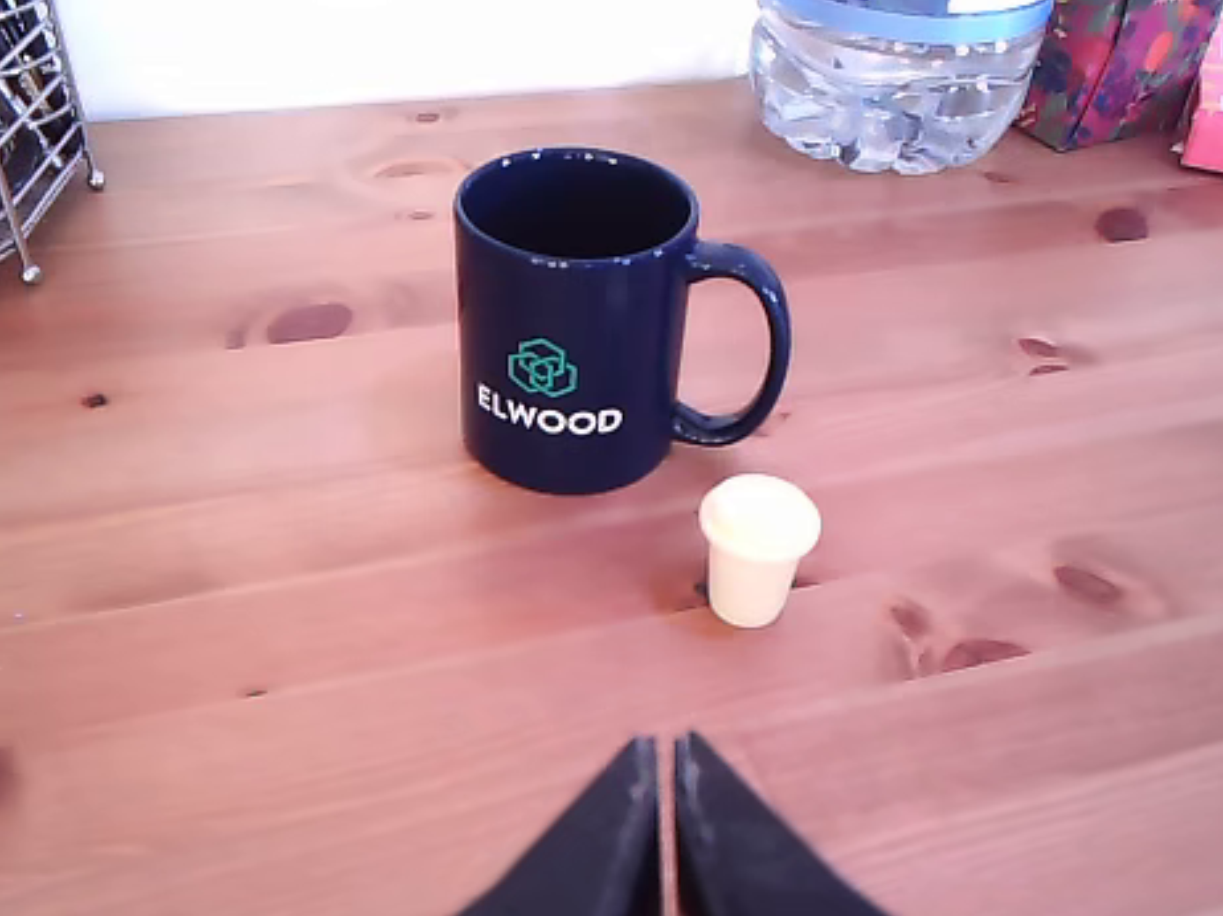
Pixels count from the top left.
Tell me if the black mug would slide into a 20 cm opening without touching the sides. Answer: Yep.
